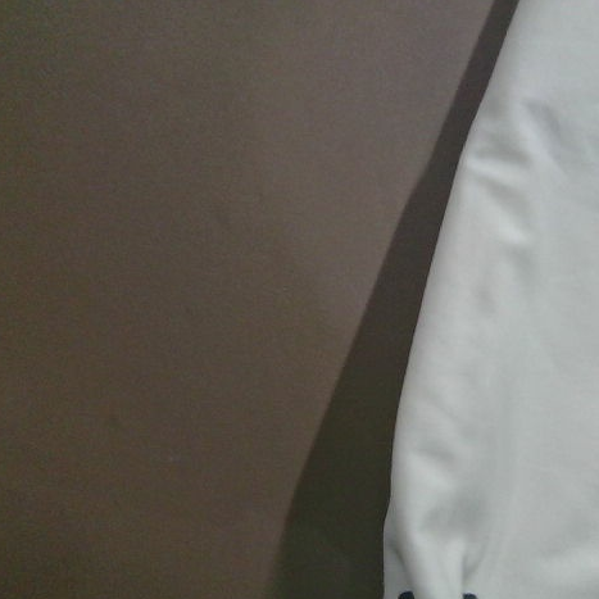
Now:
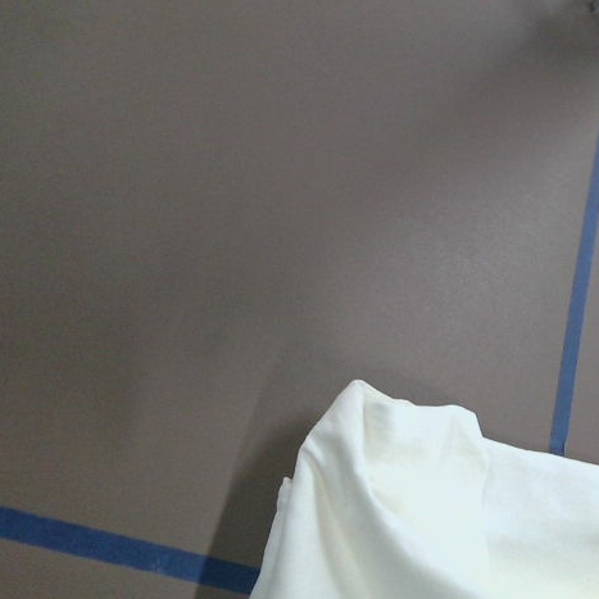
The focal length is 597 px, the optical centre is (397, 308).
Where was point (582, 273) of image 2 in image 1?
out of view
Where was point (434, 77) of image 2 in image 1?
out of view
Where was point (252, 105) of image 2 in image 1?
out of view
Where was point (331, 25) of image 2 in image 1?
out of view
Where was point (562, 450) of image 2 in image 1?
out of view
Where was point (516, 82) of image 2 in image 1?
out of view
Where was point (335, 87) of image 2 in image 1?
out of view
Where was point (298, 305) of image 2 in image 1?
out of view
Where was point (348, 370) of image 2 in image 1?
out of view
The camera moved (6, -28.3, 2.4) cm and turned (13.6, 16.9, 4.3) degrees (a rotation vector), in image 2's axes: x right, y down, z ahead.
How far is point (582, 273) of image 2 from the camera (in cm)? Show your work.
In image 1: out of view, so can't triangulate
Depth ≈ 33.6 cm
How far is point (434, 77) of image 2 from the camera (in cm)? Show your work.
In image 1: out of view, so can't triangulate
Depth ≈ 33.1 cm
